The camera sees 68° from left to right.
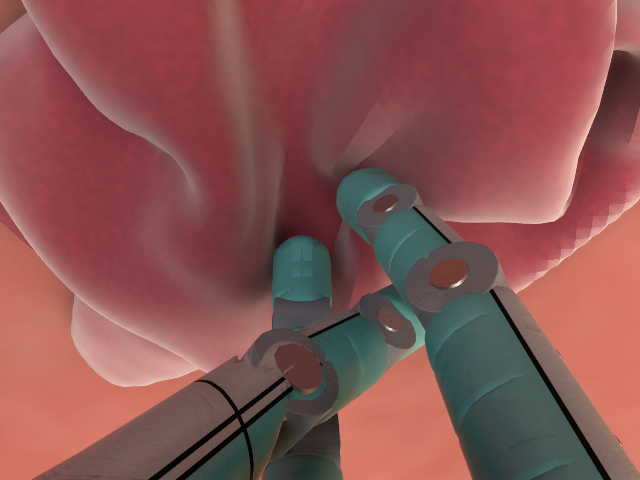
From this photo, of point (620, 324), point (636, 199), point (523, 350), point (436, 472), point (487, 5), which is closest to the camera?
point (523, 350)

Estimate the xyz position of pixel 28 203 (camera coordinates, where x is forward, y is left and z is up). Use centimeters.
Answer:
(13.2, 8.1, 1.0)

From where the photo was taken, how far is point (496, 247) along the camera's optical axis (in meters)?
0.170

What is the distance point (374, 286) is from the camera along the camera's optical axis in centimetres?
15.4

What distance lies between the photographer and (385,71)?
4.33 inches

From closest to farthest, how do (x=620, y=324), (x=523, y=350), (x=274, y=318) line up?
1. (x=523, y=350)
2. (x=274, y=318)
3. (x=620, y=324)

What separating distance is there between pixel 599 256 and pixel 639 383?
102 millimetres

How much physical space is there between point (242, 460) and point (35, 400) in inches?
9.31

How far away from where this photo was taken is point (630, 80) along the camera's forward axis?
12.7 cm

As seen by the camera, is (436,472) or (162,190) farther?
(436,472)

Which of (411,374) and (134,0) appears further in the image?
(411,374)

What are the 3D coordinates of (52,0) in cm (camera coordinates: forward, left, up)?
(9.5, 5.4, 4.8)

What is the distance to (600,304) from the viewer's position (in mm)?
216

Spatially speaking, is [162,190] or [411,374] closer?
[162,190]

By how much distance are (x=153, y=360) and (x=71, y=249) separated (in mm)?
70

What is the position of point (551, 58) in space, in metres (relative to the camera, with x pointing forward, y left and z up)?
(0.091, -0.044, 0.035)

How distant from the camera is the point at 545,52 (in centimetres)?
9.0

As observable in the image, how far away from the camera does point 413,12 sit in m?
0.101

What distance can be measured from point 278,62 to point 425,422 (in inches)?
8.62

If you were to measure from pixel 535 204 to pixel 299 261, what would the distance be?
66 mm

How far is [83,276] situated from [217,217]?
0.165 feet

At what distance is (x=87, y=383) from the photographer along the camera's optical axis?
0.241 meters

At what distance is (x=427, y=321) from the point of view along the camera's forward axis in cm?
8.4
